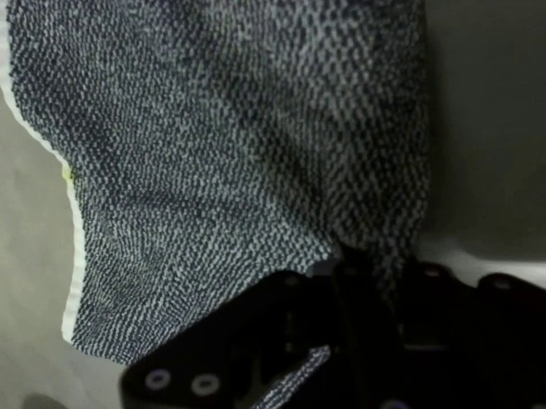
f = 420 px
Point (415, 43) to point (271, 46), how far (centimetres)?
=> Around 5.6 centimeters.
Seen from the camera, which is farther off, point (103, 239) or point (252, 377)?
=> Point (103, 239).
Which has more distance from the camera: point (271, 46) or point (415, 43)?
=> Point (271, 46).
For point (489, 70) and point (79, 196), whose distance to the camera is larger?
=> Point (79, 196).
How far away does point (397, 107) sit from the point where this was shot (centimetres)?
=> Around 14.7 centimeters.
Give the 3D distance separating point (397, 107) and point (489, 70). Measure in centimetres.
=> Around 3.4 centimeters.
Find the distance between point (252, 377) and point (79, 196). Measure in centimetres.
=> Around 17.8 centimeters.
